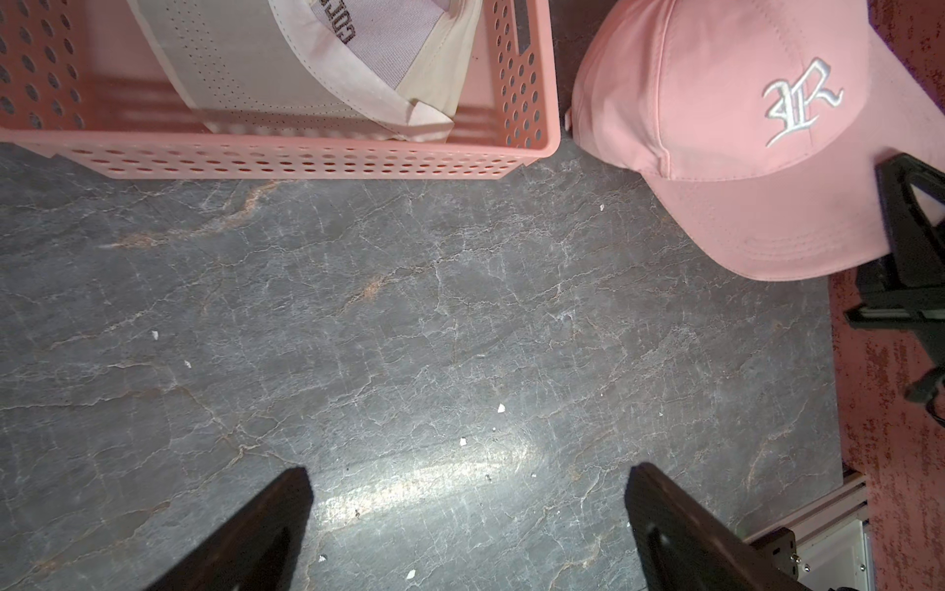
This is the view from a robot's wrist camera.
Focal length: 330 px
For the hand to aim right at the cap at pixel (x=716, y=127), up or down according to its camera?
To aim directly at the cap at pixel (x=716, y=127), the end effector must shift, in its own camera frame, up.

Is the cap at pixel (x=716, y=127) on the gripper's right or left side?
In this image, the cap at pixel (x=716, y=127) sits on the gripper's right.

Lateral shift needed to align the end effector with the pink perforated basket at pixel (x=306, y=150)?
Seen from the wrist camera, the pink perforated basket at pixel (x=306, y=150) is offset from the fingertips by 0.105 m to the left.

